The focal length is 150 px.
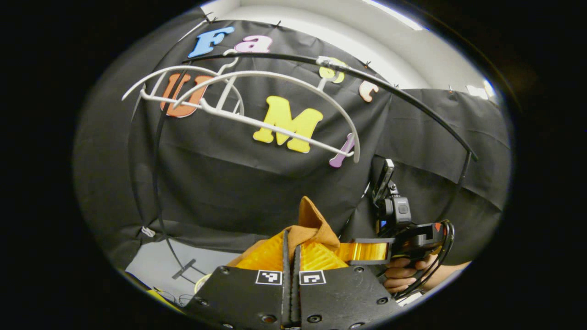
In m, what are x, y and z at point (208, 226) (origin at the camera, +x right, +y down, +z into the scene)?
(-0.575, 0.455, 0.805)

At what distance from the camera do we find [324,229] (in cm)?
12.3

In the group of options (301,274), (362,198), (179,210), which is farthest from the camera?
(362,198)

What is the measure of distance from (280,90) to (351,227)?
1.146 metres

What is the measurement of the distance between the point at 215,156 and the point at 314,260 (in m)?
0.711

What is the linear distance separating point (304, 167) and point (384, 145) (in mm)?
592

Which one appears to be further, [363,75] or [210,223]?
[210,223]

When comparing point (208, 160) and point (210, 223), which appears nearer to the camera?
point (208, 160)

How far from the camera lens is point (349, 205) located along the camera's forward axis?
999 mm

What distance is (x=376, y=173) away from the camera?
2.907ft

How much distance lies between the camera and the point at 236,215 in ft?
2.734

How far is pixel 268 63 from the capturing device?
604 millimetres

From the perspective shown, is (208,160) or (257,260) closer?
(257,260)

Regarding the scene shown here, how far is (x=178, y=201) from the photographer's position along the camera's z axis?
0.665 metres

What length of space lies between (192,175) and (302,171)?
626 mm

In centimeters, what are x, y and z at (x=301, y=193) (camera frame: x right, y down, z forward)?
(5.1, 18.7, 91.9)

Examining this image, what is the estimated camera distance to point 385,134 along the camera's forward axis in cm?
86.8

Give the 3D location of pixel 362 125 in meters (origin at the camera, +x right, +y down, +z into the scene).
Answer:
(0.437, -0.307, 0.829)

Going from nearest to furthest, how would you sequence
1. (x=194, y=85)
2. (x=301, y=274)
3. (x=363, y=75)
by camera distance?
(x=301, y=274), (x=363, y=75), (x=194, y=85)

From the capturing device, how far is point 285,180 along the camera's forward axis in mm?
840

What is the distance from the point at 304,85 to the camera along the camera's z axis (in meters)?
0.192

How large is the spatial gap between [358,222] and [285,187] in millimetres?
631

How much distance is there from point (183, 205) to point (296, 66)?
114.8 centimetres
